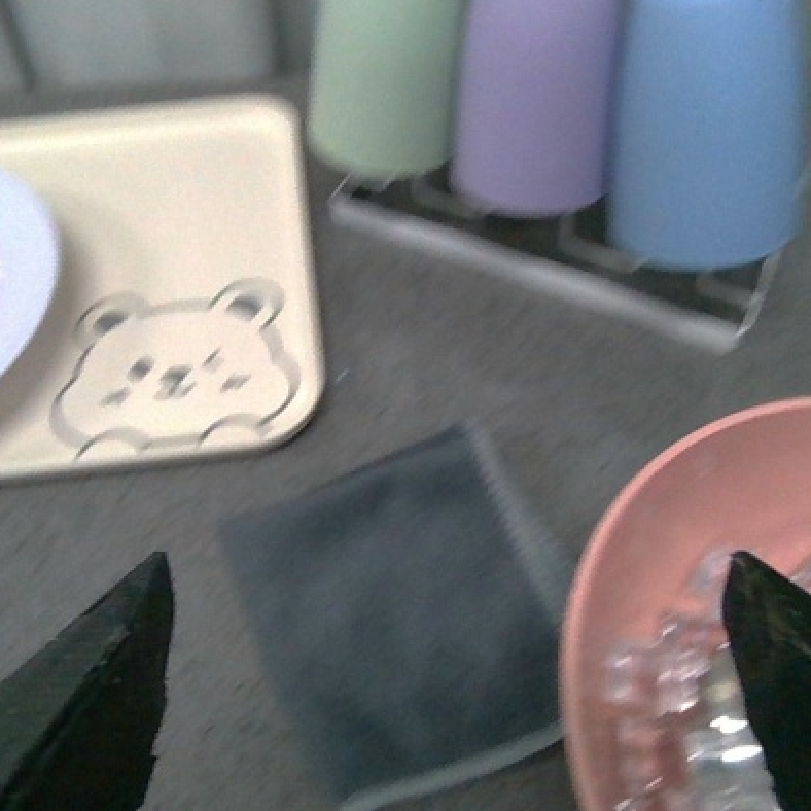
**Question:** How close are the fingertips to the dark grey cloth at pixel (404, 587), distance-wise?
**Answer:** 23.0 cm.

